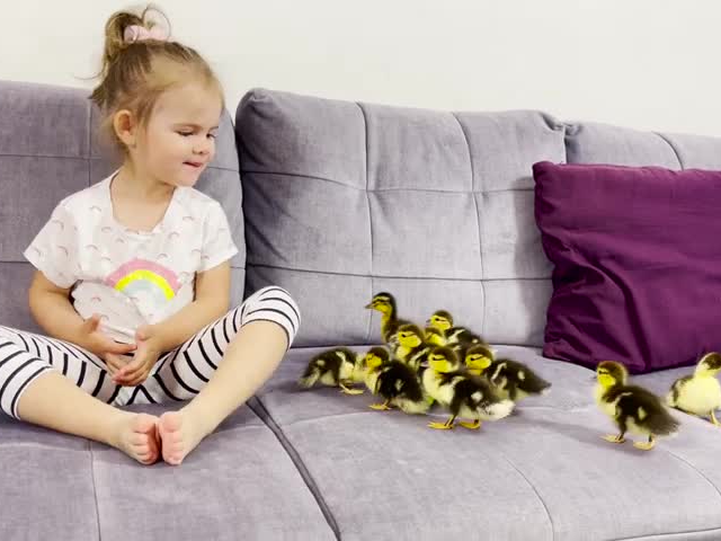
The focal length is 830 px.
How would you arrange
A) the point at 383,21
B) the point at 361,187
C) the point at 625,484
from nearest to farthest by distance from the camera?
the point at 625,484 → the point at 361,187 → the point at 383,21

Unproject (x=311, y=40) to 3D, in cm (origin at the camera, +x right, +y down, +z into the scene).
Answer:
(-13, -62, 226)

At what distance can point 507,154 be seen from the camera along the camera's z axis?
2.01 m

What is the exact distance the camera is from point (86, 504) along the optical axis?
989 millimetres

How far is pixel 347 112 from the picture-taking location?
1908 mm

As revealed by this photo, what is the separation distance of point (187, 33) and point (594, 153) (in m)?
1.07

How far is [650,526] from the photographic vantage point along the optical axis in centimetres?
111

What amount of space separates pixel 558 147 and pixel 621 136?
0.19 metres

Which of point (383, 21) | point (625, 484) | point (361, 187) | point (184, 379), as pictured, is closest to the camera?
point (625, 484)

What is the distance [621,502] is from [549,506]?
108 mm

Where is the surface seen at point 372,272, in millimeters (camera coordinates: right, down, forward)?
(26, 4, 1841)

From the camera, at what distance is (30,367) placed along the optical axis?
4.13 ft

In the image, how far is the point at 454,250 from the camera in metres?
1.91

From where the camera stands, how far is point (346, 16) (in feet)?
7.49

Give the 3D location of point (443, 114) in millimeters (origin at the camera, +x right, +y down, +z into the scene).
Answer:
(203, -383, 2048)

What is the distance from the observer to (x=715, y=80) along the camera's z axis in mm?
2769

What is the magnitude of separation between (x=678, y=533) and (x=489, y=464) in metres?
0.26

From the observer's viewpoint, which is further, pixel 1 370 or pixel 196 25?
pixel 196 25

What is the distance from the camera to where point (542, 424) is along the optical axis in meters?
1.35

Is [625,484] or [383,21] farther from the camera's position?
[383,21]

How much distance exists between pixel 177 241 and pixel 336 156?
43cm

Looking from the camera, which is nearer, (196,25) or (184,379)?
(184,379)

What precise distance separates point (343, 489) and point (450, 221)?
0.97 meters
